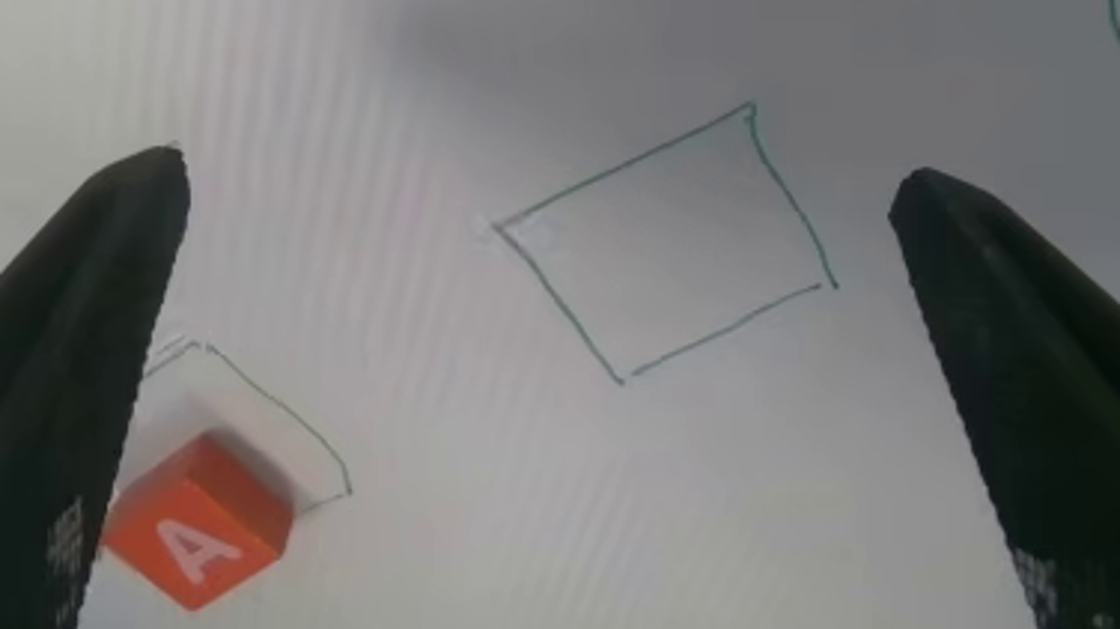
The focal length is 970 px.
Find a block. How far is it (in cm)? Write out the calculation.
Pixel: (195, 523)
Edges: (141, 477), (253, 575)
Apparent size = sqrt((253 - 141)^2 + (575 - 477)^2) = 149 px
Real size: about 3.3 cm
Depth = focal length * real size / apparent size = 970 * 3.3 / 149 = 21.5 cm
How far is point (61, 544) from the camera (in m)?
0.087
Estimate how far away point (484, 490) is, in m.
0.220
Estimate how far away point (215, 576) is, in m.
0.214
